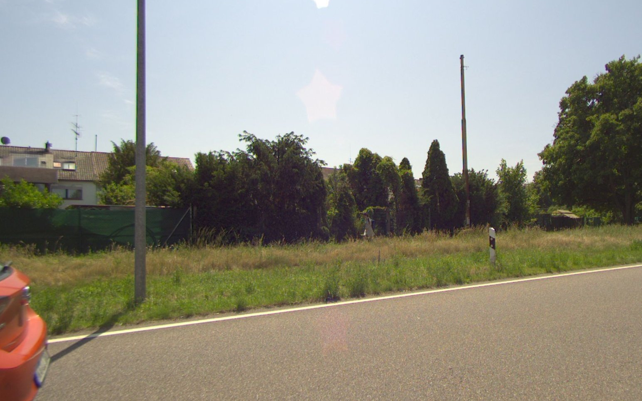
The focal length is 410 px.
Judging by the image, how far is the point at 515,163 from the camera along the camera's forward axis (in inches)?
1108

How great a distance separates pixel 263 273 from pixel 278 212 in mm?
9778

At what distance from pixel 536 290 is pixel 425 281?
6.34ft

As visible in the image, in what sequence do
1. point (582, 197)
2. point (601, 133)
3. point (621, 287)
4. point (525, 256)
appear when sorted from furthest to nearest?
1. point (582, 197)
2. point (601, 133)
3. point (525, 256)
4. point (621, 287)

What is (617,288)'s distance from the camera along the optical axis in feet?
23.2

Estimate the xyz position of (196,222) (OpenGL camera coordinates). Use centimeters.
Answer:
(-495, -85, -1668)

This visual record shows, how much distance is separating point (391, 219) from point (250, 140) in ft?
29.1

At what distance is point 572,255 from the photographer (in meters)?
10.7

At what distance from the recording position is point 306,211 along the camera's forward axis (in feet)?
62.3

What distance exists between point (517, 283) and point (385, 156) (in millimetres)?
14222

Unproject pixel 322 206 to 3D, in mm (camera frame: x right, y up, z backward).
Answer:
(66, -250, -19403)

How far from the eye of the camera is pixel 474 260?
10.0 m

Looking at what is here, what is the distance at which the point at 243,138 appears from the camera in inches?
706

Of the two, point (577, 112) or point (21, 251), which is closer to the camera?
point (21, 251)

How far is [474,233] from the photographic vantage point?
15.8m

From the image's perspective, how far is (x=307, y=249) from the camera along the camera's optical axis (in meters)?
11.5

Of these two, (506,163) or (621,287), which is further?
(506,163)

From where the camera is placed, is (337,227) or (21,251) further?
(337,227)

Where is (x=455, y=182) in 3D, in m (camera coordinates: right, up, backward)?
(7.83, 0.99, -23.52)

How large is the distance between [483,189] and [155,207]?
17939 mm

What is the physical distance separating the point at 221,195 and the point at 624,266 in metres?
14.1

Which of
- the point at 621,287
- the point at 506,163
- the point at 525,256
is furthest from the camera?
the point at 506,163

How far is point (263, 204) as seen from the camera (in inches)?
731
